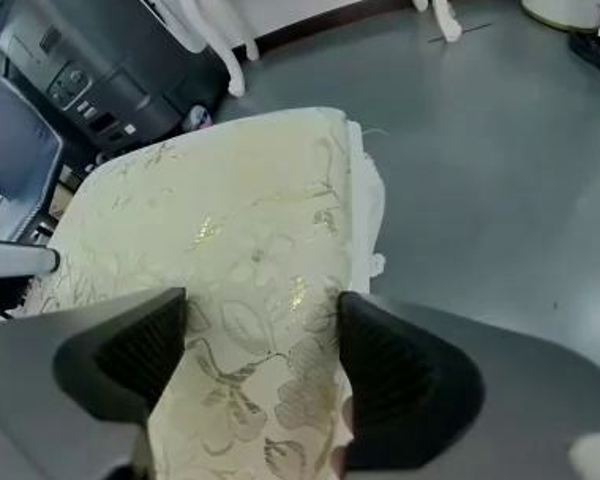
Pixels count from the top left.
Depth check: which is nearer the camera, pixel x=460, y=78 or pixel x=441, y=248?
pixel x=441, y=248
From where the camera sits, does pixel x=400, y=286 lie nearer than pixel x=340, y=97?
Yes
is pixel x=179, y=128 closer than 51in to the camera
Yes
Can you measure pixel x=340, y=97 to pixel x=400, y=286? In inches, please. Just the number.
25.8
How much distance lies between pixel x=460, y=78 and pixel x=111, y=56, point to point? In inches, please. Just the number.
47.1
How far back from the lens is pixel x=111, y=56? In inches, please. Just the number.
19.6
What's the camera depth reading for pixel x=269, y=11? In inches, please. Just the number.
35.4
